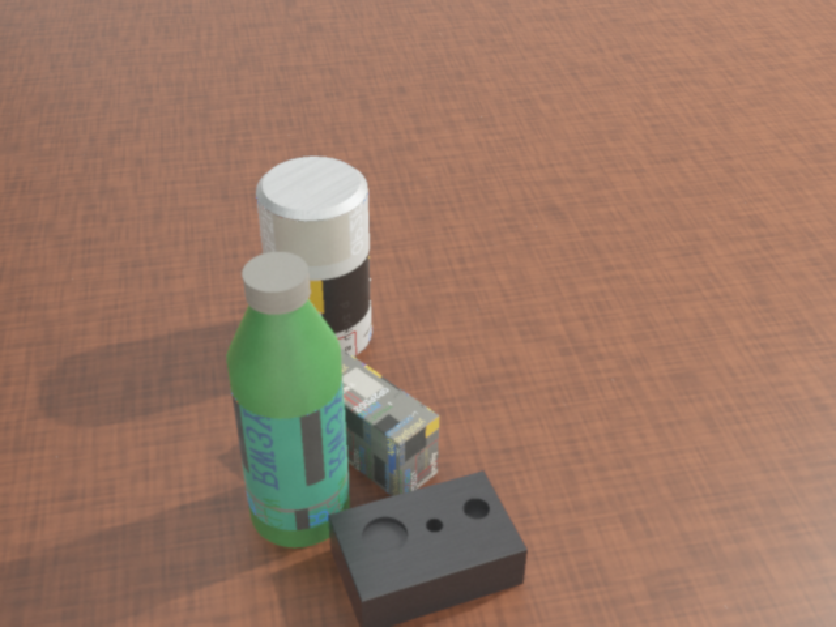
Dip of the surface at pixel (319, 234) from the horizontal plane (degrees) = 90
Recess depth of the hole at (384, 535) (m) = 0.004
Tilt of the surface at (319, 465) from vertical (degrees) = 0
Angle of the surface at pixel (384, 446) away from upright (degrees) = 0
